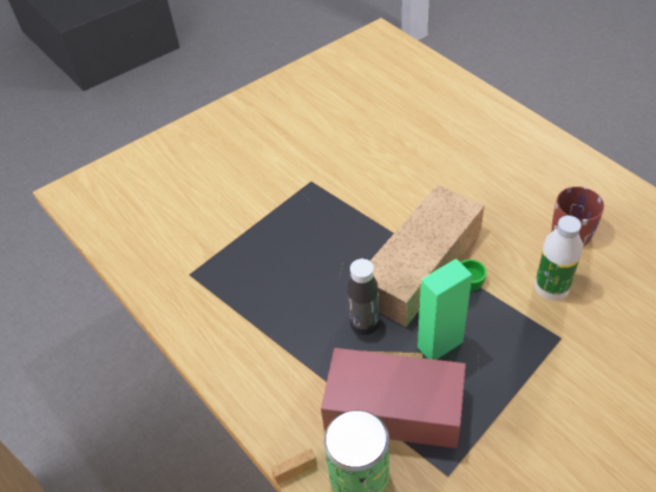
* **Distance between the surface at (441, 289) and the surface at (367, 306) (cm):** 13.5
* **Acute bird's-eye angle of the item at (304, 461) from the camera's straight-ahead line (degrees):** 70
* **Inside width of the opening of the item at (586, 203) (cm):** 7.0
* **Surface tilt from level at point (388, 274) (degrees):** 0
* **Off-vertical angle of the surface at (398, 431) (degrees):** 0
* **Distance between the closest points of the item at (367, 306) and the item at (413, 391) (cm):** 6.5
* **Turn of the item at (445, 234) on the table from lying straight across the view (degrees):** 53
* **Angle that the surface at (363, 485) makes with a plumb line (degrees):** 0
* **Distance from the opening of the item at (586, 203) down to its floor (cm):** 6.6
